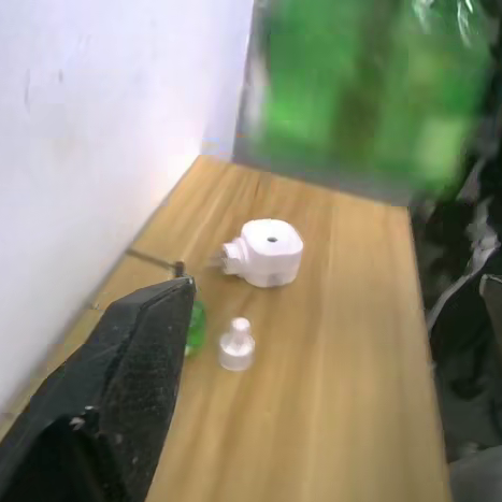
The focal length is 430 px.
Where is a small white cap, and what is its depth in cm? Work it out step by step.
Location: (237, 344)
Edges: (219, 344), (254, 344)
Apparent span = 254 - 219 = 35 px
Actual span ≈ 2.6 cm
Depth = focal length · actual span / apparent span = 430 · 2.6 / 35 = 31.9 cm
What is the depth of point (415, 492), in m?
0.274
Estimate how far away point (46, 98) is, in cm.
23.1
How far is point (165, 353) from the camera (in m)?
0.082
